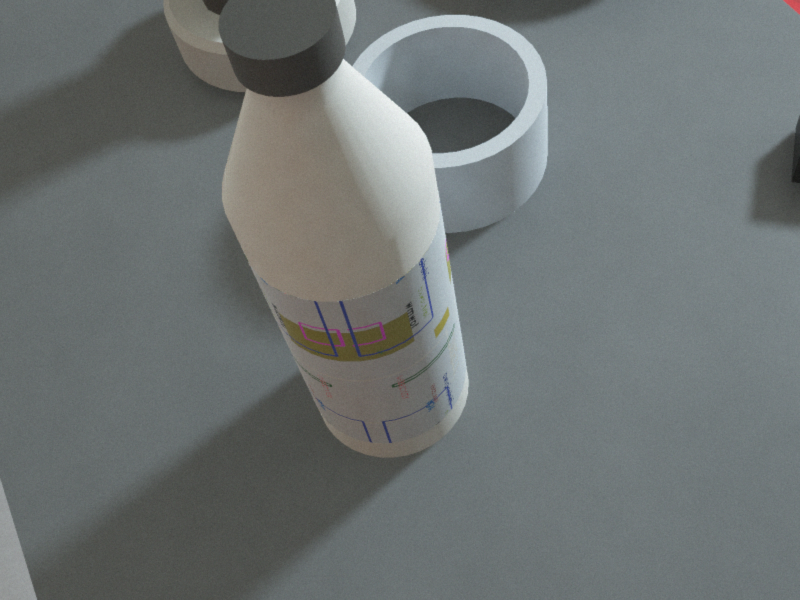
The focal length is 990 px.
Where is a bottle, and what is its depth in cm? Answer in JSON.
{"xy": [342, 229], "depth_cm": 27.6}
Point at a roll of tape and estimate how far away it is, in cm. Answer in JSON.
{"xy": [474, 73], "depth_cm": 48.4}
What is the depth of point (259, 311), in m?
0.45
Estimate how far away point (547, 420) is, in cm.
40.4
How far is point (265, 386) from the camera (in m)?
0.43
